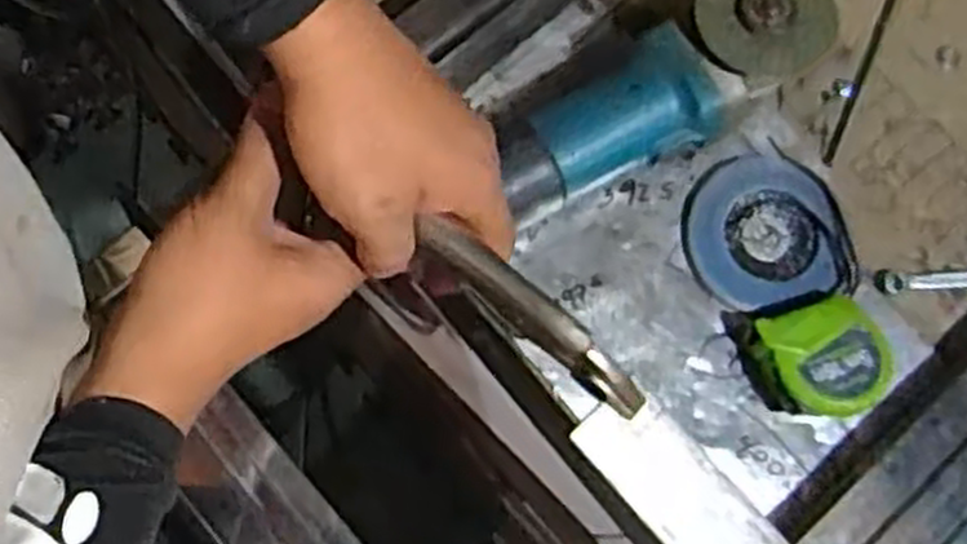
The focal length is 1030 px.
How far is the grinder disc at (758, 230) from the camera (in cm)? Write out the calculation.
Endpoints: (681, 241), (852, 242)
Physical span ≈ 10.3 cm
Span in the image = √((852 - 681)² + (242 - 241)²) = 171 px
Depth = focal length · physical span / span in the image = 1030 · 10.3 / 171 = 62.0 cm
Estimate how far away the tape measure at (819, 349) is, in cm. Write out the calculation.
Endpoints: (738, 356), (894, 356)
Physical span ≈ 8.9 cm
Span in the image = 894 - 738 = 156 px
Depth = focal length · physical span / span in the image = 1030 · 8.9 / 156 = 58.8 cm
